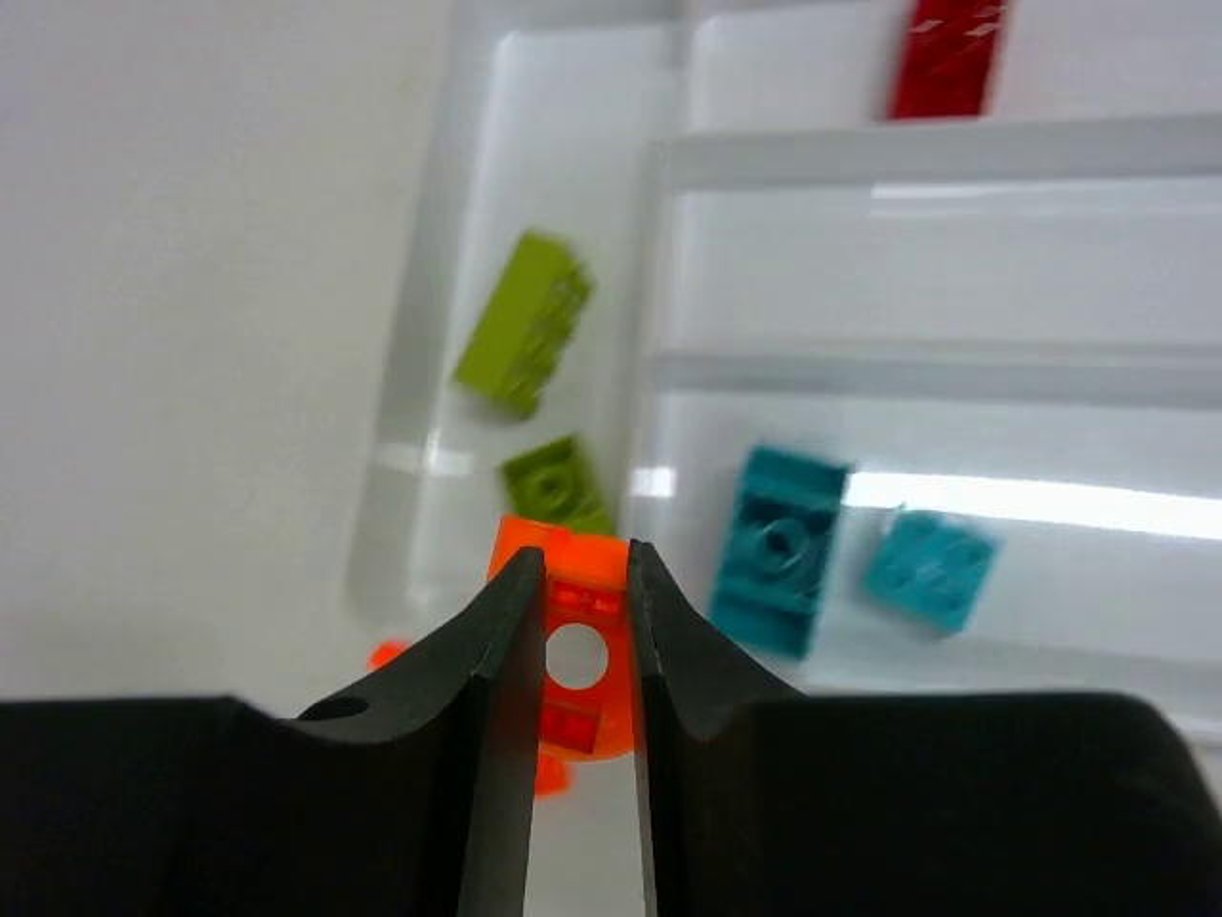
1. What's the distance from my viewpoint to the green brick at (x=537, y=304)?
Approx. 26.8 centimeters
2. Before I go further, how long is the green brick at (x=537, y=304)?
Approx. 6.1 centimeters
